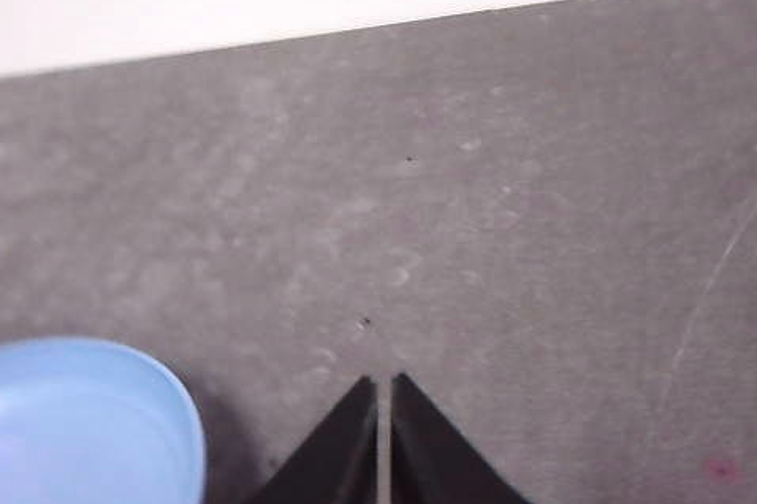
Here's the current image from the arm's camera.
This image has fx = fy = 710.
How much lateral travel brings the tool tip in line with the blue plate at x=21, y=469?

Left: 146 mm

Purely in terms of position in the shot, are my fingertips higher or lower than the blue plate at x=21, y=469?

Higher

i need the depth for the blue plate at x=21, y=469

291 mm

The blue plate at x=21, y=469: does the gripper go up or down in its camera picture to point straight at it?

Down

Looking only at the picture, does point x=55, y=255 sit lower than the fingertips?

No

